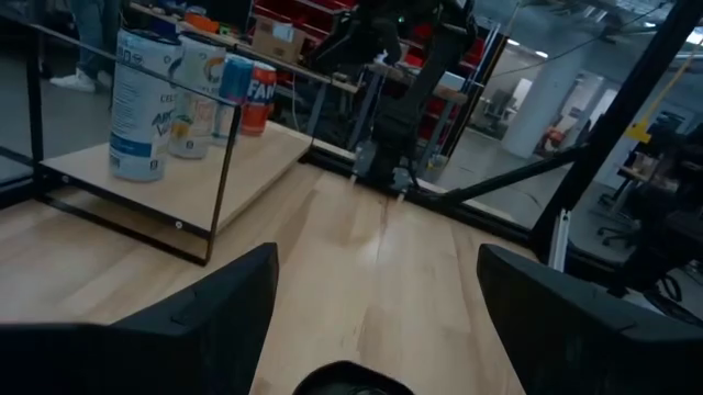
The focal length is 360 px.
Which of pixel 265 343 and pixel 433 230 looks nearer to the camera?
pixel 265 343

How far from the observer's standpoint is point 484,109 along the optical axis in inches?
163.50

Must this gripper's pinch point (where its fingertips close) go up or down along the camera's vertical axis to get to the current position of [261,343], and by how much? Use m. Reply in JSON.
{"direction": "down", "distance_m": 0.018}

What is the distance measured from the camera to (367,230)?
57.5 centimetres

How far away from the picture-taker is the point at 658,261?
0.732 m

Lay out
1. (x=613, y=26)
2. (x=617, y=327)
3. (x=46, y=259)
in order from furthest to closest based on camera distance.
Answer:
(x=613, y=26), (x=46, y=259), (x=617, y=327)

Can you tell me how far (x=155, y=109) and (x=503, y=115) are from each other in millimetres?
4335

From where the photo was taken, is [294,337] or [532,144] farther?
[532,144]

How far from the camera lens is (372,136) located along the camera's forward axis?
0.742 meters

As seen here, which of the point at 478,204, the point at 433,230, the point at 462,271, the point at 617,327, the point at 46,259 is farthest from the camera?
the point at 478,204

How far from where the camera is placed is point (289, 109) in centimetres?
336.3

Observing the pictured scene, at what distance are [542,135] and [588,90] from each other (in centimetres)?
62.5

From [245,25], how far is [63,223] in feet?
11.720

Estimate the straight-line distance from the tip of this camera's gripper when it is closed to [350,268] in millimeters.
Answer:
365

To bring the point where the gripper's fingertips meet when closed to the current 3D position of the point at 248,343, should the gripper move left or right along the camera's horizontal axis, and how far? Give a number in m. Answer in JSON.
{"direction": "left", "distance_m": 0.034}

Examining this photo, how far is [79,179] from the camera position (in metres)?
0.359

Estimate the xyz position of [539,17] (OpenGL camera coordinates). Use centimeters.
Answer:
(208.6, 207.0, -395.0)

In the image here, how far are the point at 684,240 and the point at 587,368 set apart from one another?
88.6 centimetres

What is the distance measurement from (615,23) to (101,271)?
508.0 cm

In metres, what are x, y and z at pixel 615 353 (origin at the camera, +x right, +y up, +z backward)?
(0.045, -0.026, -0.061)

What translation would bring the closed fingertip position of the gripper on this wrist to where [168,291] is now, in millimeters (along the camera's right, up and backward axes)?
(-184, -65, -221)

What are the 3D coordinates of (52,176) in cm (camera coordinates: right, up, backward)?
(-31.3, 2.6, -36.5)

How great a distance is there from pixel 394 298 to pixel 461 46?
560 millimetres

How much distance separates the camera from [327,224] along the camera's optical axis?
549 mm

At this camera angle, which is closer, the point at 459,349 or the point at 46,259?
the point at 46,259

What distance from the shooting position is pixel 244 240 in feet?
1.442

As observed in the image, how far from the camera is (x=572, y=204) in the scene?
0.710 metres
